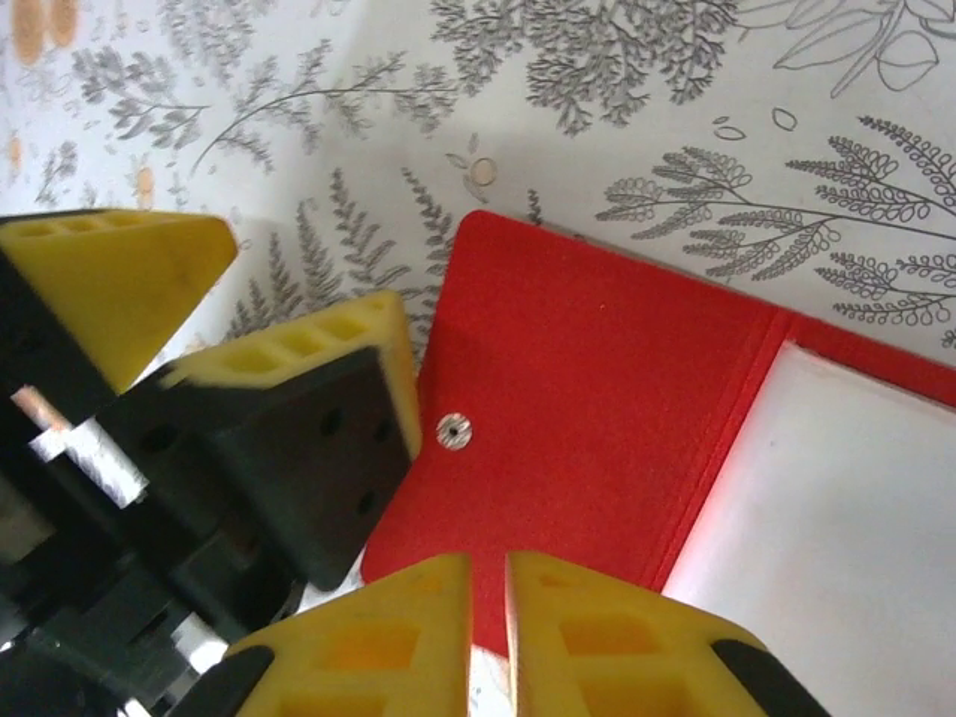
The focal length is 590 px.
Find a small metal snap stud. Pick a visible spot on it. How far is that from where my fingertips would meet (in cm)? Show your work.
Where the fingertips would meet: at (489, 580), depth ≈ 9.3 cm
Small metal snap stud: at (456, 432), depth ≈ 15.3 cm
Forward = object depth − fingertip depth = 15.3 − 9.3 = 6.0 cm
Right of the fingertips ≈ -0.8 cm
Down from the fingertips ≈ -1.6 cm
Straight-line distance = √(forward² + right² + down²) = √(6.0² + (-0.8)² + (-1.6)²) = 6.3 cm
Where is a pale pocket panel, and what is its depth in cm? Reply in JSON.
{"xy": [837, 508], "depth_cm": 11.8}
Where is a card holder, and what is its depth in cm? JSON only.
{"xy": [598, 433], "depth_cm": 13.8}
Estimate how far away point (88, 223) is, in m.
0.169
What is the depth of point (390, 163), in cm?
17.3
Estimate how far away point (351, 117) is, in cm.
18.0
